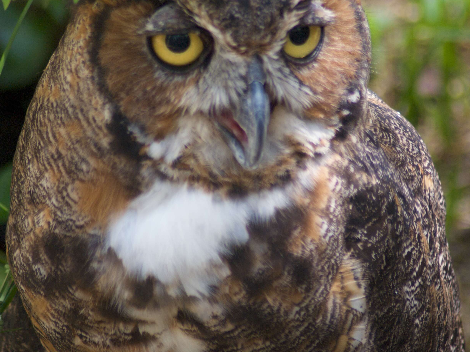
Question: Range to the great horned owl?
Answer: 40.7 centimeters

Question: Guess how far the spot at (203, 259) is from the lens.
Answer: 41.0 centimeters

Question: Next, the distance between the great horned owl at (223, 176) and the spot at (365, 280).
Answer: 7.7 centimeters

Question: the camera and the spot at (322, 132) less than 70 centimeters apart? Yes or no?
Answer: yes

Question: What is the Euclidean distance between the spot at (203, 259) and the spot at (322, 132)?
Answer: 7.0 centimeters

